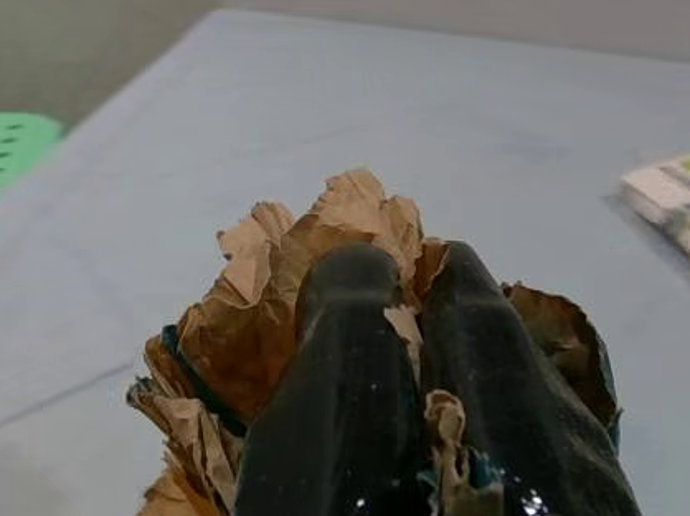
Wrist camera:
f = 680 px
Can you tell how far point (215, 388) is from the camera? A rough figure will do.
11cm
Is it more than 40cm from the camera to point (471, 27)?
yes
does point (383, 304) sit further than 10cm away from the lens
no
What is the distance between the camera and point (238, 233)? A rough figure will do.
12cm
In this picture, how far from the camera is point (137, 396)? A rough figure will do.
12cm
What's the depth of point (606, 182) in this frame? A rough figure will do.
41cm
Measure how far point (471, 27) and point (137, 396) are from each other. A rough figure will do.
83cm
What's the range from the camera to point (104, 485)? A rough figure will do.
17cm
